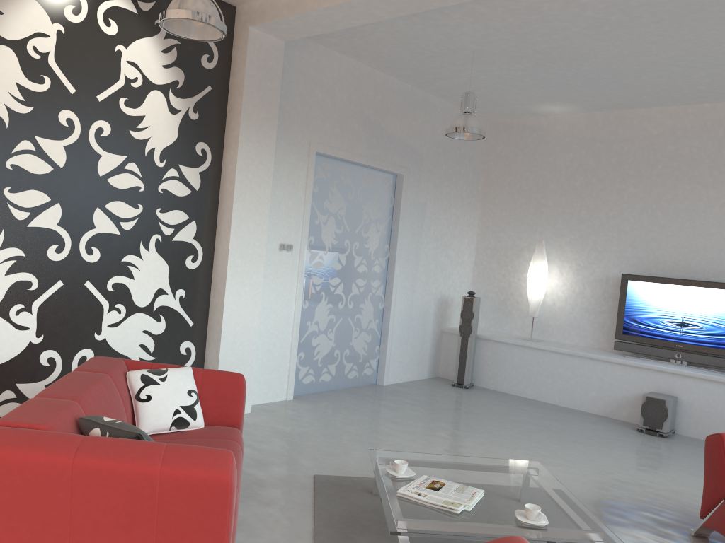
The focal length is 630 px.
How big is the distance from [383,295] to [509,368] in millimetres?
1786

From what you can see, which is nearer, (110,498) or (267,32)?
(110,498)

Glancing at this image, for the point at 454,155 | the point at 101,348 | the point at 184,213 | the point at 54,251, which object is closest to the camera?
the point at 54,251

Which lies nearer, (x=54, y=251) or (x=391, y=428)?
(x=54, y=251)

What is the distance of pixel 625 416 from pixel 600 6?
4199 mm

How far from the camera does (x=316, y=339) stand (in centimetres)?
658

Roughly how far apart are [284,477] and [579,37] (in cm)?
424

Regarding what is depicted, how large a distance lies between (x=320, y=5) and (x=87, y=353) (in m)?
3.11

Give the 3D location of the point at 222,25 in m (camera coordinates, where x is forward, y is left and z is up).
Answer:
(3.60, 0.80, 1.41)

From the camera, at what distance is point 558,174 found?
25.9ft

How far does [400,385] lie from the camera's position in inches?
292

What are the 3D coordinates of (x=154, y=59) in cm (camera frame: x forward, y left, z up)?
(482, 160, 163)

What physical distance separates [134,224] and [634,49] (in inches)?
175

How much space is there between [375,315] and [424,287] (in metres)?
0.88

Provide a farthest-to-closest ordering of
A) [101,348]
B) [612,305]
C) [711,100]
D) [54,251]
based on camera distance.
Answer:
[612,305] > [711,100] > [101,348] > [54,251]

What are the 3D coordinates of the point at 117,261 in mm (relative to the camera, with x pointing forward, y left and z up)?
(4744, 1854, 72)

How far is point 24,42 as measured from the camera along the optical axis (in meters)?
4.12

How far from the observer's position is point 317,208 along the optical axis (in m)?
6.41

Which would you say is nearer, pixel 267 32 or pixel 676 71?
pixel 267 32

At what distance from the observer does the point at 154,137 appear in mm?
4881

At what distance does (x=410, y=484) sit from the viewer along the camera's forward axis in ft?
10.8

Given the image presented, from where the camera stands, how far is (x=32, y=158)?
423 cm

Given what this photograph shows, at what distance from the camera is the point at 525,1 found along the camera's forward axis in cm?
469
